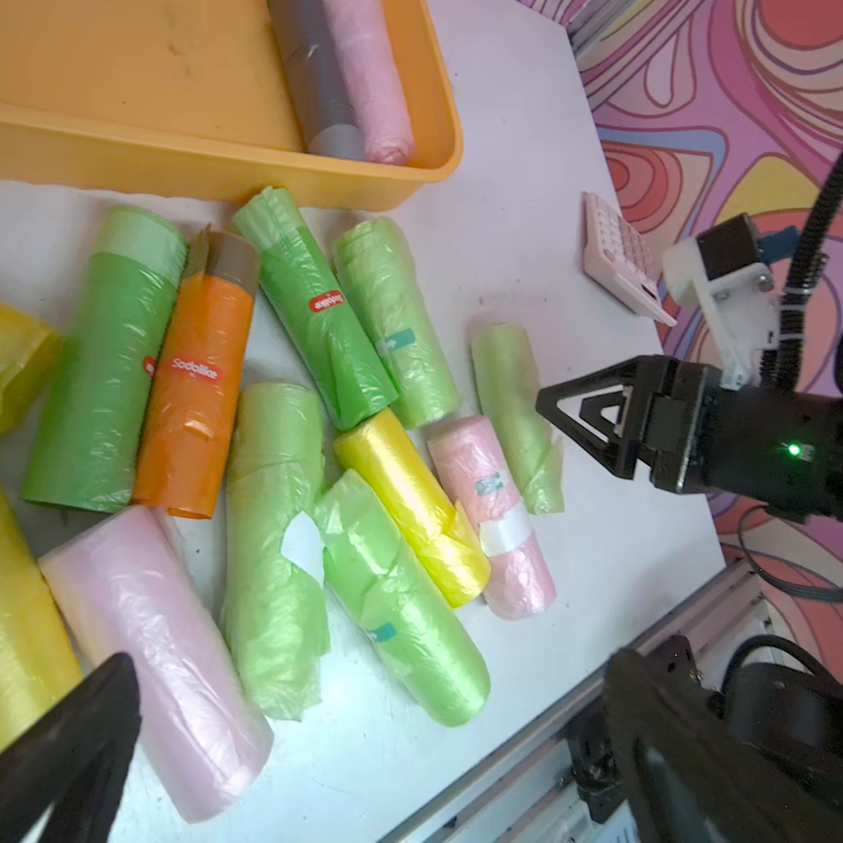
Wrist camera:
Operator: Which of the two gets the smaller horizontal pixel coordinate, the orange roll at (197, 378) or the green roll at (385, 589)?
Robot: The orange roll
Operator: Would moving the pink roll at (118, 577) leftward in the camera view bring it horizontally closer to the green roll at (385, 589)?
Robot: No
